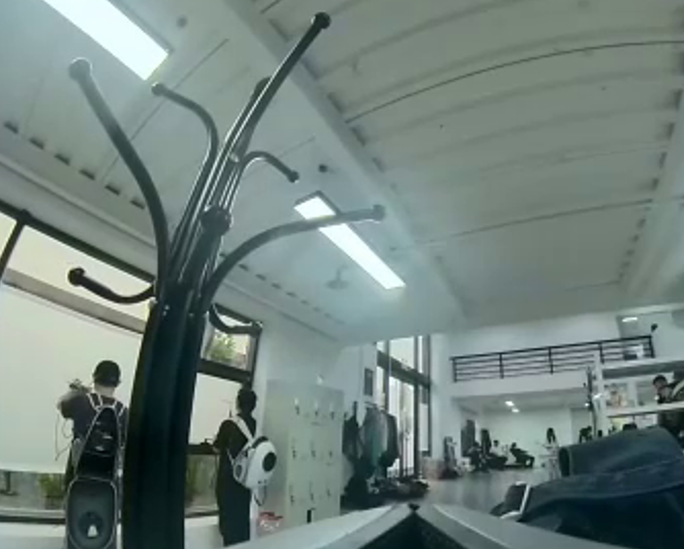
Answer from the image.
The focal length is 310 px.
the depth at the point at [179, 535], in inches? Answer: 8.2 inches, roughly.
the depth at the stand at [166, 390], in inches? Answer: 10.2 inches, roughly.
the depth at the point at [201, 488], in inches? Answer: 100.7 inches, roughly.
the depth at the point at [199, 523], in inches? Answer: 90.3 inches, roughly.
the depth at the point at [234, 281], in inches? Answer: 128.7 inches, roughly.
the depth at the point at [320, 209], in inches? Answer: 75.2 inches, roughly.
